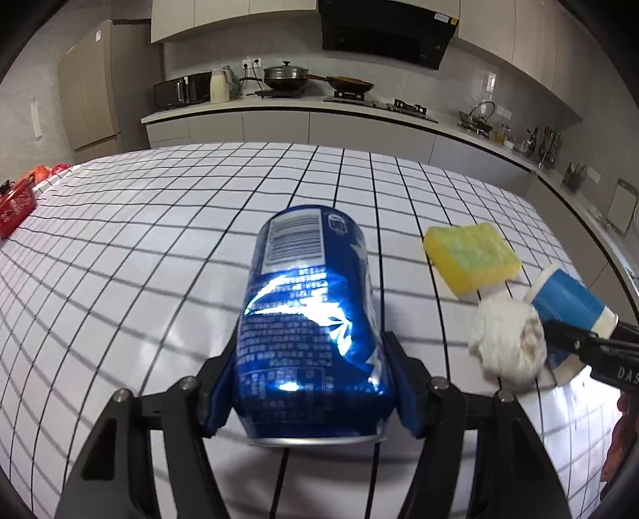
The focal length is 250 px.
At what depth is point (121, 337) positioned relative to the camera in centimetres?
12.6

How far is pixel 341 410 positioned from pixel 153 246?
0.209 metres

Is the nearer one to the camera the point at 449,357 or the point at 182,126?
the point at 449,357

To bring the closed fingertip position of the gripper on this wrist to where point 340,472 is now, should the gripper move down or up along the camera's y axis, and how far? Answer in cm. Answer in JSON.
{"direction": "down", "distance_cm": 6.3}

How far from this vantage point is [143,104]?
1243 millimetres

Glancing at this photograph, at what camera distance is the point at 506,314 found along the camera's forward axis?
4.41 inches

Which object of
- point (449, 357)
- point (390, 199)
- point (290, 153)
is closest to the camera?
point (449, 357)

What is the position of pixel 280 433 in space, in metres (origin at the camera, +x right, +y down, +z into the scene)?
(-0.009, 0.049, 0.062)

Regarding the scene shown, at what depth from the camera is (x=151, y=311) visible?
5.67 inches

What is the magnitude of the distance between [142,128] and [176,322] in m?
2.097

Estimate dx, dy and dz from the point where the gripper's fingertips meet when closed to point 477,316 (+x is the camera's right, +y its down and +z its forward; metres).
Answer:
(0.113, -0.004, 0.006)

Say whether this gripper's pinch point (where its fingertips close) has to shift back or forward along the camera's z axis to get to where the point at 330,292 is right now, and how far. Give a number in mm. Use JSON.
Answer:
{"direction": "back", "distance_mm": 46}

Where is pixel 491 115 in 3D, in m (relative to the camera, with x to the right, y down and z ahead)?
(1.408, -1.223, 1.201)

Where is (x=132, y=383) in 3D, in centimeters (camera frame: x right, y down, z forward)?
(-10.9, 6.8, 10.7)

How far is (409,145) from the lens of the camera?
1.233 meters

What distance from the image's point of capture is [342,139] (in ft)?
4.225

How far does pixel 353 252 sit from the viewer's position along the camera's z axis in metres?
0.100

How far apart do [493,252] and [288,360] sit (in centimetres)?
20.5

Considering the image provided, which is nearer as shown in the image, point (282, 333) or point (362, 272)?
point (282, 333)

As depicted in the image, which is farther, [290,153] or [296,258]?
[290,153]

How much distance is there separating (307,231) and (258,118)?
4.928ft

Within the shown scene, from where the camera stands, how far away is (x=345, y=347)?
7.3 centimetres

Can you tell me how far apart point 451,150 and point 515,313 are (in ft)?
4.964

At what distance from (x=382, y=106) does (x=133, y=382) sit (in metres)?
1.684

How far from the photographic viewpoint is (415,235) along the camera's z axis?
0.715ft

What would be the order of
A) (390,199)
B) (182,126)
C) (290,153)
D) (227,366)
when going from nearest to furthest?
(227,366) < (390,199) < (290,153) < (182,126)

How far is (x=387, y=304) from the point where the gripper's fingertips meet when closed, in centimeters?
6.2
